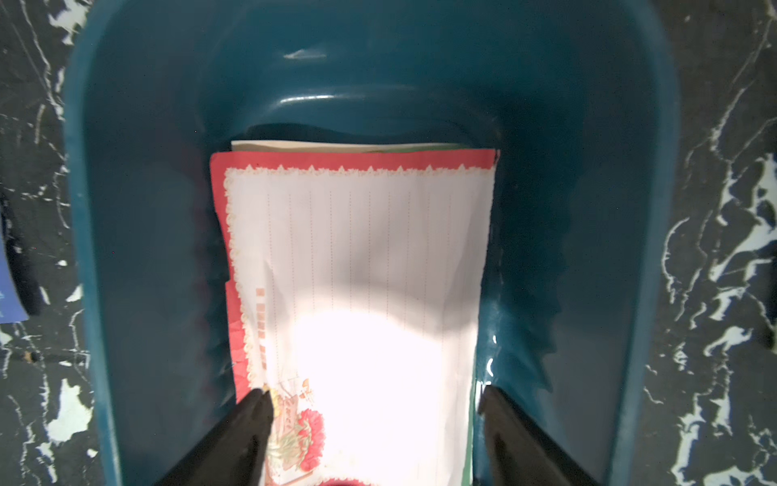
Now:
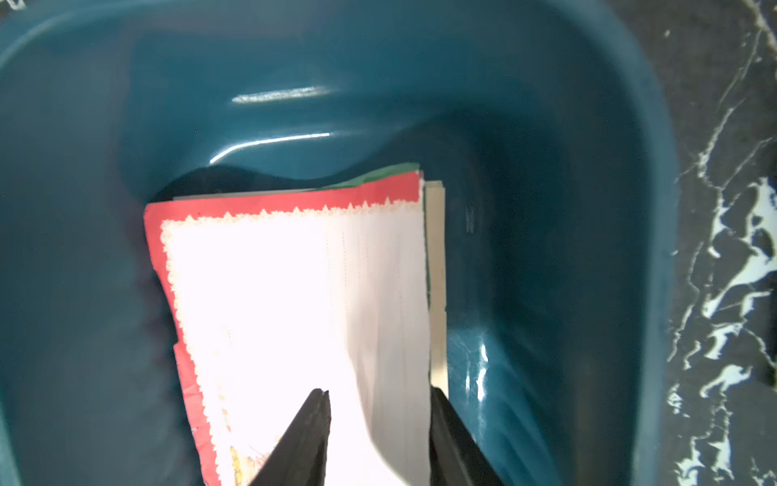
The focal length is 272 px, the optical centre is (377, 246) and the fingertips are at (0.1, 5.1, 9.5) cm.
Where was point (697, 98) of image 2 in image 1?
[712, 78]
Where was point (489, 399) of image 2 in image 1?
[499, 350]
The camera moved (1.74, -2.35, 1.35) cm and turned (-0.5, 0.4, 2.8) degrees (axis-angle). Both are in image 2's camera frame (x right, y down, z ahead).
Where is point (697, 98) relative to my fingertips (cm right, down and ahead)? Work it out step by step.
Match in image 1: (712, 78)
Lens distortion: small, but non-square pixels can throw off triangulation
Depth ~ 11.2 cm
Right of the camera ~ 13.2 cm
Down from the camera ~ -5.7 cm
Offset = (right, down, depth) - fingertips = (13.2, -5.7, 11.2) - (0.1, 5.1, 9.5) = (13.1, -10.8, 1.7) cm
If I closed now, would that point be between the fingertips? no
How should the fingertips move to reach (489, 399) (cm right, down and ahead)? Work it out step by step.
Match in image 1: (499, 350)
Lens distortion: small
Without the rotation = (499, 350) rotated by (0.5, -0.4, -2.8) degrees = (501, 341)
Parallax in y = 341 - 399 = -58 px
Pixels from centre = 341 - 246 = 95 px
Depth = (focal length * move down - pixels from centre * move ahead) / parallax = (272 * (-2.35) - 95 * 1.35) / (-58) = (-639.2 - 128.25) / (-58) = -767.45 / (-58) = 13.2 cm
Right of the camera ~ 5.5 cm
Down from the camera ~ 7.0 cm
Offset = (right, down, depth) - fingertips = (5.5, 7.0, 13.2) - (0.1, 5.1, 9.5) = (5.4, 1.9, 3.7) cm
If I closed now, would that point be between the fingertips? no
